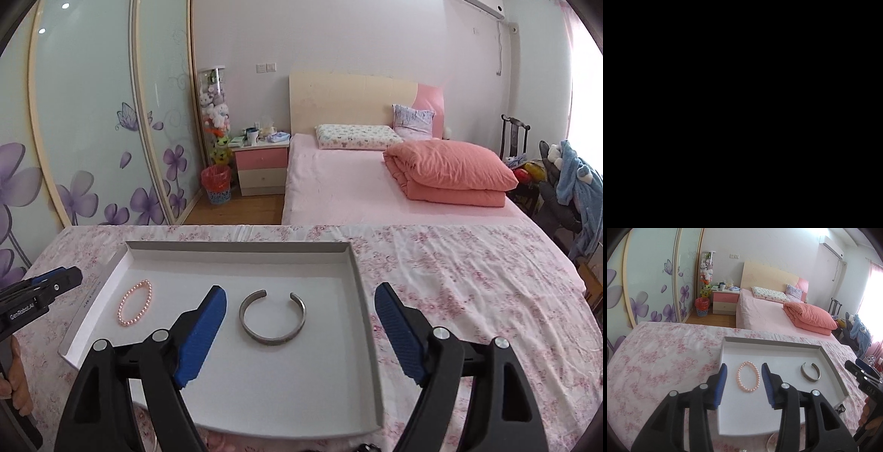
[request] What's the range from the camera to point <808, 280>? Round it. Tell me briefly.
[reply] Approximately 1.8 m.
[request] Which is further off, the white tray at <772, 344> or point <778, 312>? Answer in a sentence.
[reply] I'd go with point <778, 312>.
[request] What's the distance from my viewpoint to point <791, 298>? Round it. Tell me briefly.
[reply] Maybe 1.8 m.
[request] Which would the camera see as farther away: point <833, 308> or point <751, 254>? Tell me briefly.
[reply] Point <833, 308>, I'd say.
[request] Between point <764, 321> and point <818, 288>, which is at greater depth? Answer in a sentence.
[reply] The more distant is point <818, 288>.
